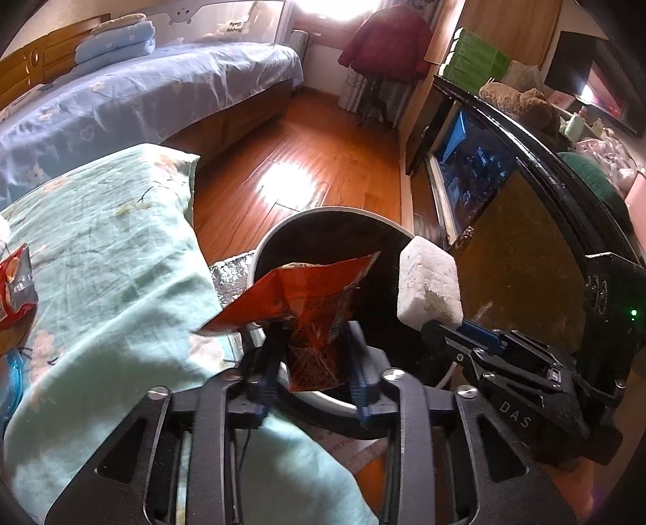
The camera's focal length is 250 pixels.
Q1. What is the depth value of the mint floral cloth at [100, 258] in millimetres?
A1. 141 mm

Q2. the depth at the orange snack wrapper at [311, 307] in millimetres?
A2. 88 mm

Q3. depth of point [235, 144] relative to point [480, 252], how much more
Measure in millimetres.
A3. 773 mm

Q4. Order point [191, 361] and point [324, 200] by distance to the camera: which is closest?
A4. Point [191, 361]

